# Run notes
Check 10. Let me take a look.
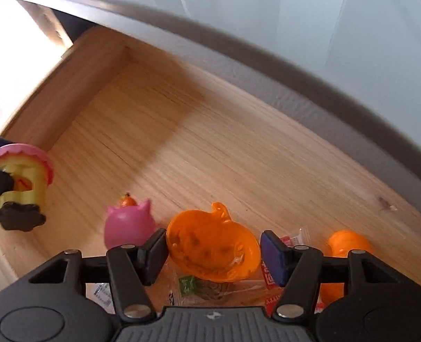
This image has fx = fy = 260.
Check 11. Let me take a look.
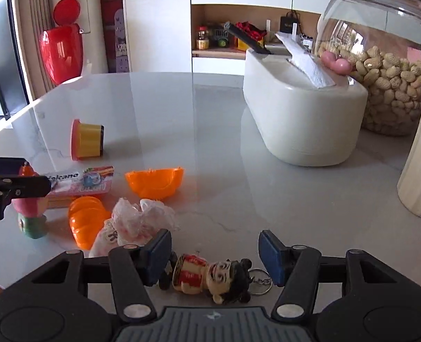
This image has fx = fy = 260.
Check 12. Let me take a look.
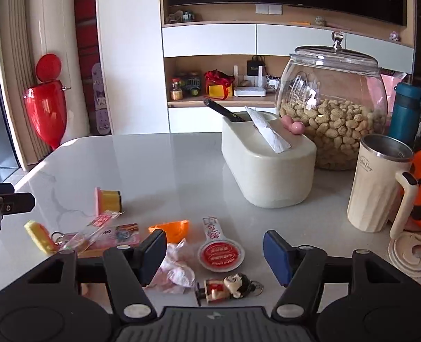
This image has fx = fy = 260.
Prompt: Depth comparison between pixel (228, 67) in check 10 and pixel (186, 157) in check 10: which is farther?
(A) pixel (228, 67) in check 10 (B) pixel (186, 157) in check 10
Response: B

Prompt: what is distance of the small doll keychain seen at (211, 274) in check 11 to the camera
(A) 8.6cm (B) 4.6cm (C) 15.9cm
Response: C

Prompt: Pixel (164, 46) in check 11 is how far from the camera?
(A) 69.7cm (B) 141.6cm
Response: B

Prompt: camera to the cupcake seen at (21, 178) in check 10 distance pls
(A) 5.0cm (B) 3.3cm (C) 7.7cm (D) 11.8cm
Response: D

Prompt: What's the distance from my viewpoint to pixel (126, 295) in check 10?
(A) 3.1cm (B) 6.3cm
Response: B

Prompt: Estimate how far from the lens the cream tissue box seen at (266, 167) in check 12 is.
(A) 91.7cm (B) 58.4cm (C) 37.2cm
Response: C

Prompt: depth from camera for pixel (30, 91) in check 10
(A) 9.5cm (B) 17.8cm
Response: B

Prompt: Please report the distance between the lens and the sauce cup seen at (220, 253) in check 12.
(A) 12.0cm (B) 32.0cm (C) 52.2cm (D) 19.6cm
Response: B

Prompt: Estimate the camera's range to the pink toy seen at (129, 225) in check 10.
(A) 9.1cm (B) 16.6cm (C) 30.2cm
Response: B

